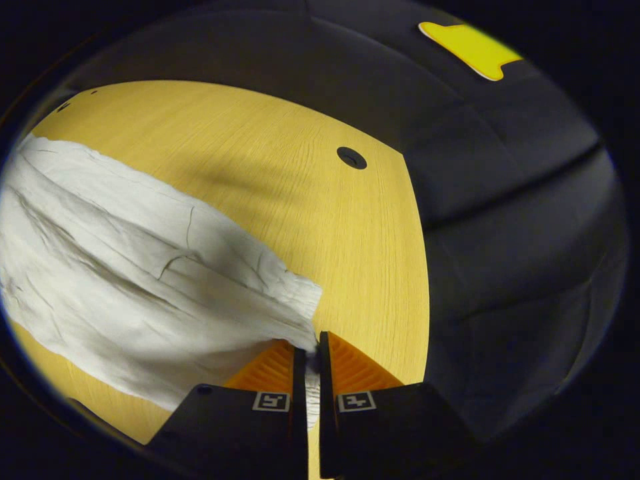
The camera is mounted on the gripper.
Measured from the camera, the spot at (152, 308) is 111 millimeters away.
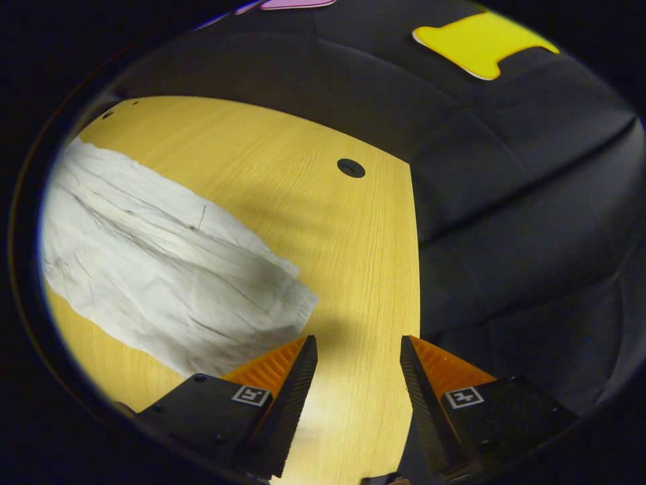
Measured from the camera, the spot at (505, 332) is 362 millimeters away.
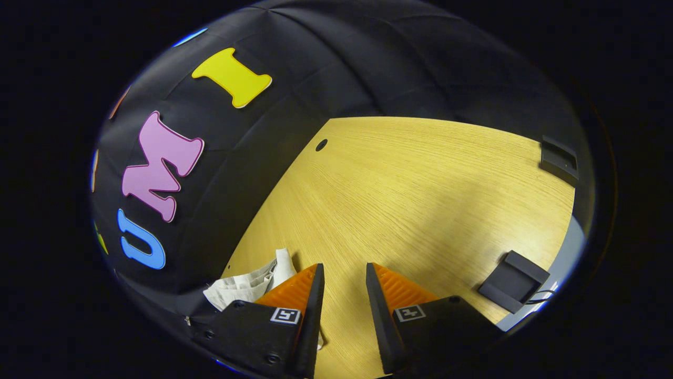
Measured from the camera, the spot at (224, 93) is 372 millimeters away.
